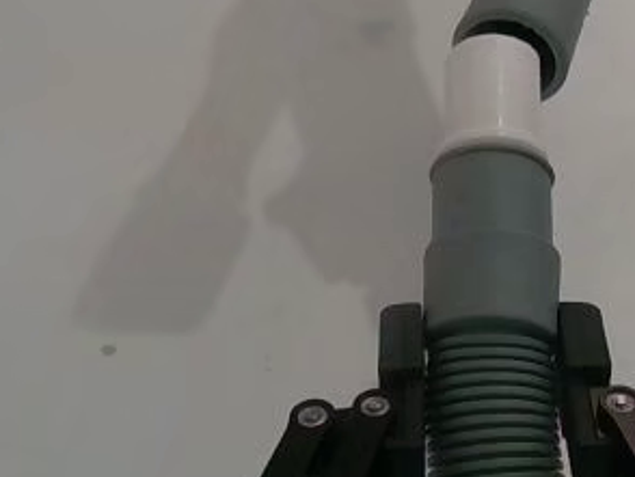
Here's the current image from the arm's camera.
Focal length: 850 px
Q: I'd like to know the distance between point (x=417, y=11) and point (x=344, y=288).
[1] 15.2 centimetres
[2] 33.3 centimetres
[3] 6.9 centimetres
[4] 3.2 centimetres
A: [1] 15.2 centimetres
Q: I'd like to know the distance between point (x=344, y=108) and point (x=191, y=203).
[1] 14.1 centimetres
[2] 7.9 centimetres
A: [2] 7.9 centimetres
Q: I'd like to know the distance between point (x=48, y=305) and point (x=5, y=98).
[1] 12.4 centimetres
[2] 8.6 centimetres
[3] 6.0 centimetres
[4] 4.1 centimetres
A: [1] 12.4 centimetres
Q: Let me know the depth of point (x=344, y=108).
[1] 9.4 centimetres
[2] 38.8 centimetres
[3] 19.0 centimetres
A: [2] 38.8 centimetres
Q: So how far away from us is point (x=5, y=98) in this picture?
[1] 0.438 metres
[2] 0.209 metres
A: [1] 0.438 metres
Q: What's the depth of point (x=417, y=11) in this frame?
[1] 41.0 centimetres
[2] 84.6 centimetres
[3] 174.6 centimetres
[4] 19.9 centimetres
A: [1] 41.0 centimetres
